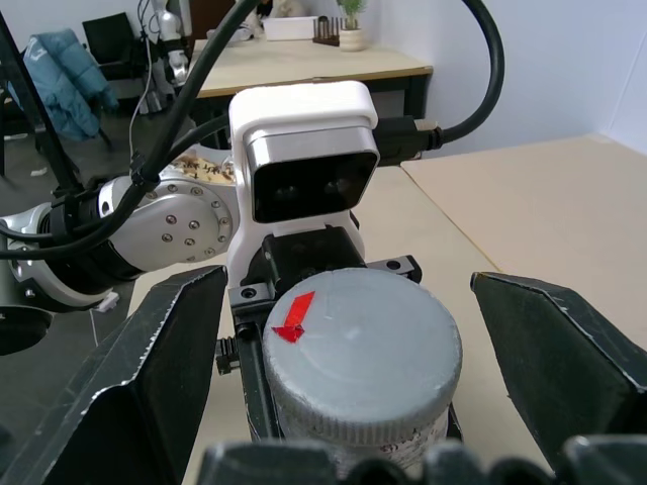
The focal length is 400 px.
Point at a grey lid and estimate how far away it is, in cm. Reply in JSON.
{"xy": [361, 349], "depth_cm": 8.6}
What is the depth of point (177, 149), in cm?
15.4
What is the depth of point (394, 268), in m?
0.159
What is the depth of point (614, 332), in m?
0.065
